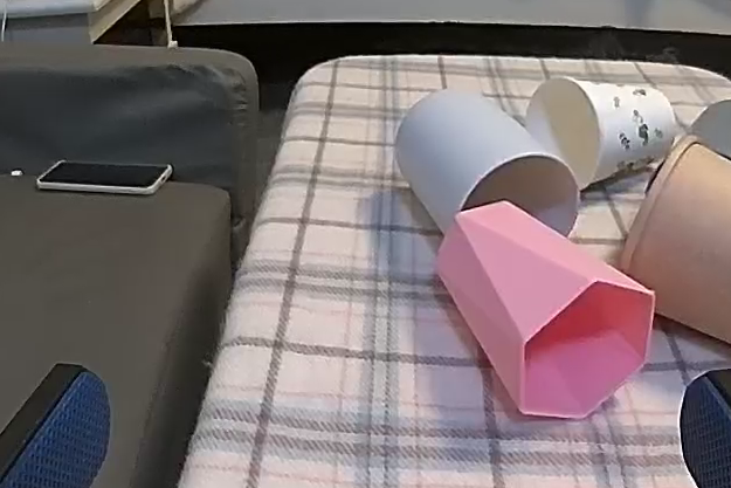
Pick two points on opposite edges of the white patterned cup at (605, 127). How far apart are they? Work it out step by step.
Physical span ≈ 6.1 cm
Edges: (588, 81), (623, 173)
Span in the image = √((623 - 588)² + (173 - 81)²) = 98 px
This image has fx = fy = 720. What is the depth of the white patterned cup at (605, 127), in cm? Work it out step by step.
Distance from the camera = focal length · physical span / span in the image = 720 · 6.1 / 98 = 44.8 cm
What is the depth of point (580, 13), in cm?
155.7
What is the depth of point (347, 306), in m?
0.349
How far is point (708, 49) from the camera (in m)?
1.865
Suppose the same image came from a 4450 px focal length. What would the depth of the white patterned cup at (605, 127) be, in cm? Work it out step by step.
Distance from the camera = focal length · physical span / span in the image = 4450 · 6.1 / 98 = 277.0 cm
